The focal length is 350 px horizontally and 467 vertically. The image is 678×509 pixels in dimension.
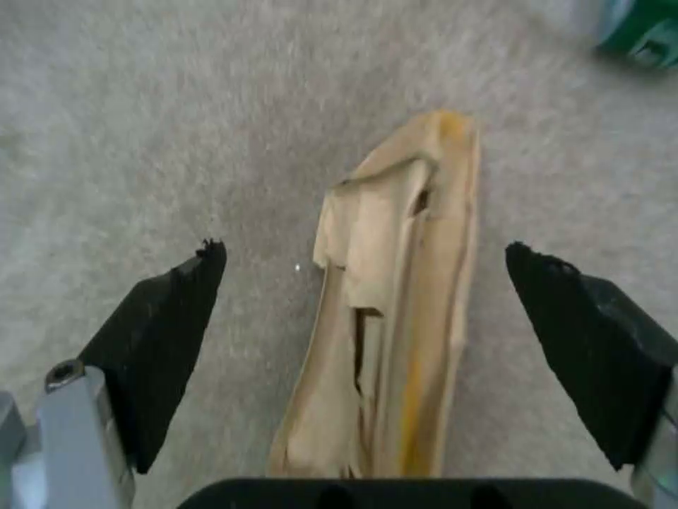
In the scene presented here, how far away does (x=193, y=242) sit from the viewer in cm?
21.0

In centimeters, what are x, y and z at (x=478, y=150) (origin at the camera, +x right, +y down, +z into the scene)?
(8.2, -4.6, 20.0)

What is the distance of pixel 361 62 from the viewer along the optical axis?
22.4cm

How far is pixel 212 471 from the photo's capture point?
0.637 feet

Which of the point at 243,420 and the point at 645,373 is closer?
the point at 645,373

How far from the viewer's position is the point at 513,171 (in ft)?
0.706

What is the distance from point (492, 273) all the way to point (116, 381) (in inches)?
7.74

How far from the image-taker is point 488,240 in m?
0.210

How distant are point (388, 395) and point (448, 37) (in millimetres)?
178

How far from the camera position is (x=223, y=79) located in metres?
0.223

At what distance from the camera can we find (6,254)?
0.209 m

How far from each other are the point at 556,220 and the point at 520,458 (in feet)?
0.360

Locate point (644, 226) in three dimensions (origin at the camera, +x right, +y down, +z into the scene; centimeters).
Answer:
(19.1, -1.3, 21.1)

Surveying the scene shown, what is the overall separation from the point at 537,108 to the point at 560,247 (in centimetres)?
6.9

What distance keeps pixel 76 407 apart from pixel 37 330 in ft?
0.635

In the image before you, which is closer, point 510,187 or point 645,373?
point 645,373

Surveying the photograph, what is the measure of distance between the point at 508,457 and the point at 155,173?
0.250m

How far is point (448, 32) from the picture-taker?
0.741ft

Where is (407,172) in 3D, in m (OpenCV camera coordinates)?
(0.034, -0.030, 0.171)

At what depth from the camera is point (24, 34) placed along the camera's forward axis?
0.744ft
